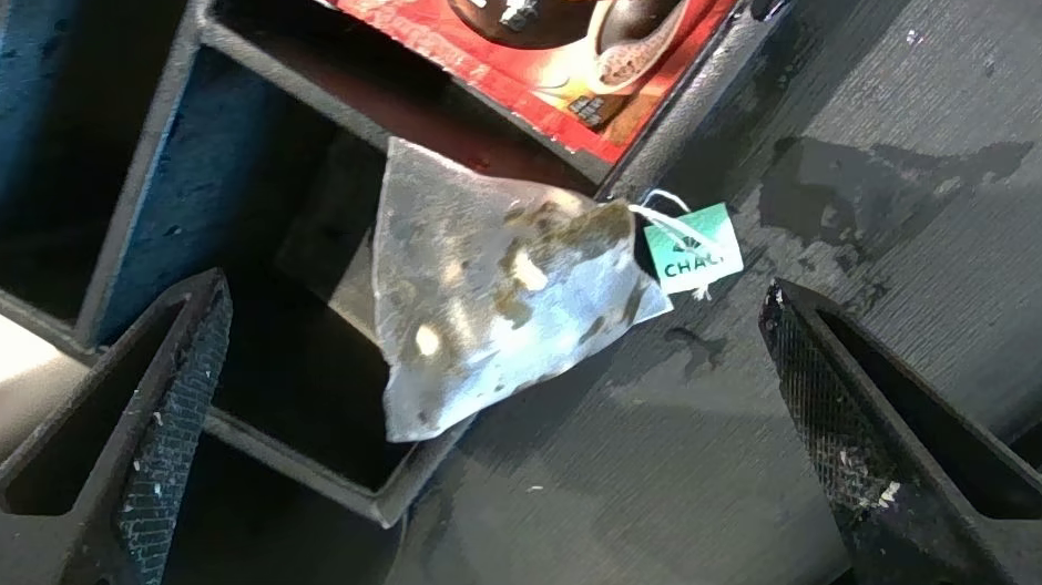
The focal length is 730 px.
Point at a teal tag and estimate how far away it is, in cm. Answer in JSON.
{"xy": [695, 262], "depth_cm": 18.5}
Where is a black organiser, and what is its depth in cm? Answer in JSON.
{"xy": [606, 566], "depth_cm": 23.2}
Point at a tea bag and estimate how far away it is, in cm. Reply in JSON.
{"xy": [512, 286], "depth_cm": 10.5}
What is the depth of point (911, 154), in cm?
16.3
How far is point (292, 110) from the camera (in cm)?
17.1
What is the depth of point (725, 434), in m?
0.20
